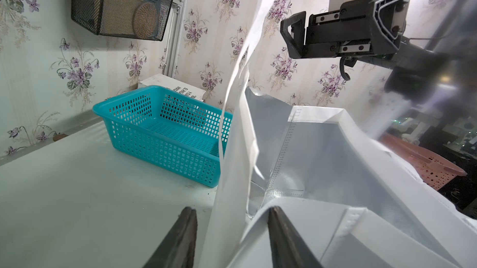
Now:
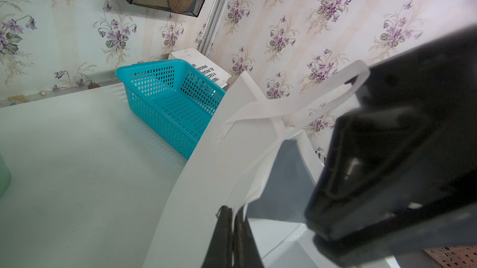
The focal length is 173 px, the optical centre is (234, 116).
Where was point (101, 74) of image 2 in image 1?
[67, 121]
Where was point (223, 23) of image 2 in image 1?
[183, 44]
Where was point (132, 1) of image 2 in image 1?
[98, 32]
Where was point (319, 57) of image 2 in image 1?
[279, 55]
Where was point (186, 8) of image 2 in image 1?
[151, 33]
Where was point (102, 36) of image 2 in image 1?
[62, 77]
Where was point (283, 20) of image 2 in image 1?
[240, 30]
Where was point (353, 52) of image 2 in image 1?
hidden
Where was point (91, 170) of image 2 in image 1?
[95, 225]
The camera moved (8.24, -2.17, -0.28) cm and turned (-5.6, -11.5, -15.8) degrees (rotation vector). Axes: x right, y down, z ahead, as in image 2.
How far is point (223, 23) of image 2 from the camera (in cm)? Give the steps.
Same point in image 1: (183, 44)
Lens distortion: small, but non-square pixels can throw off triangulation
Depth by eye ≈ 82.9 cm
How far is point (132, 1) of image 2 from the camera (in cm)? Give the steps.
Same point in image 1: (98, 32)
Lens distortion: small, but non-square pixels can throw off triangulation
Depth by eye ≈ 39.6 cm
